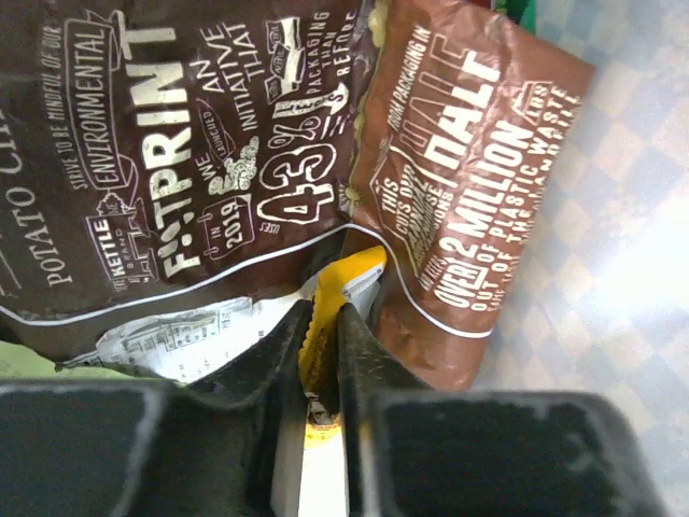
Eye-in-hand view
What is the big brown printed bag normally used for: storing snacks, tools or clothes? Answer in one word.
Snacks
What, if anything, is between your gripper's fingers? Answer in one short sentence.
A yellow wrapper or packet is between my gripper's fingers.
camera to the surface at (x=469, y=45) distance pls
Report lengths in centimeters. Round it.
10 cm
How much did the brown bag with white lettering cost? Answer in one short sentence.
I can't tell from the photo what the bag cost.
